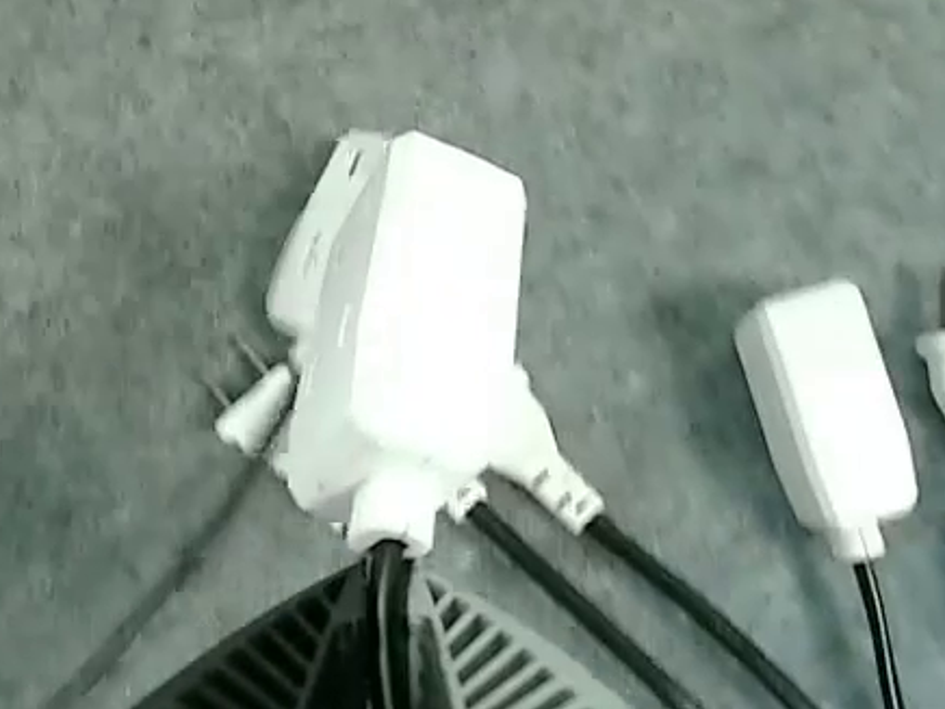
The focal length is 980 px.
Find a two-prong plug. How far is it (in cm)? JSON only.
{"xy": [250, 402], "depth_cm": 23.5}
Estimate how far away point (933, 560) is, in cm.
21.5
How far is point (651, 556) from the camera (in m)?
0.220
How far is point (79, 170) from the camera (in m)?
0.254
